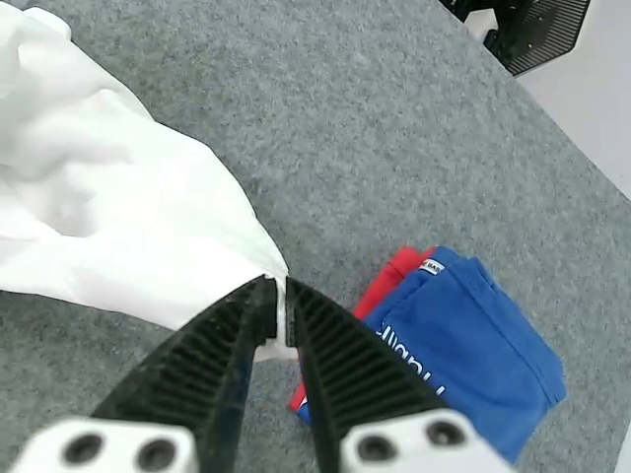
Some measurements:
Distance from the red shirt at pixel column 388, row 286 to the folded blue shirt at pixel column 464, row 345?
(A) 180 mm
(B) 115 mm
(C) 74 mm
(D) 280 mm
(C) 74 mm
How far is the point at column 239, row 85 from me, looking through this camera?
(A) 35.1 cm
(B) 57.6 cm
(A) 35.1 cm
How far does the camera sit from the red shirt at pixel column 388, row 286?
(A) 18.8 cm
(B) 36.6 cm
(B) 36.6 cm
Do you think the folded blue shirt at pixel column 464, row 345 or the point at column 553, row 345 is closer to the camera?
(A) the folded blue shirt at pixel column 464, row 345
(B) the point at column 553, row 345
(A) the folded blue shirt at pixel column 464, row 345
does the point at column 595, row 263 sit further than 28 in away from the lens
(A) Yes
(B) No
(B) No
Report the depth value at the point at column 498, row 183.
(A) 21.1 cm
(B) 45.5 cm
(B) 45.5 cm
